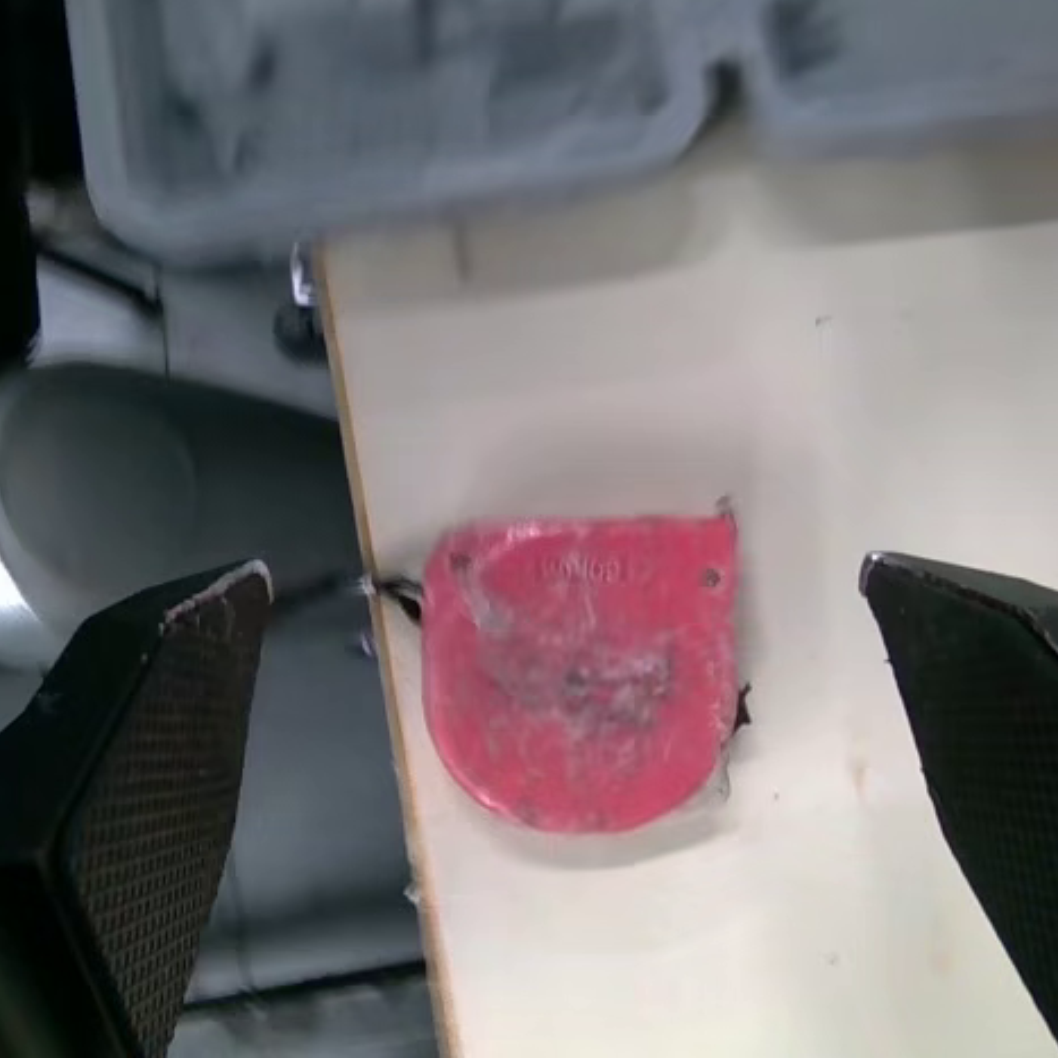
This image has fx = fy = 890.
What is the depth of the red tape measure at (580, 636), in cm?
15.9
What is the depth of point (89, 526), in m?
0.247
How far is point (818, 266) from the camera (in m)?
0.175
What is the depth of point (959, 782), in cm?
8.3
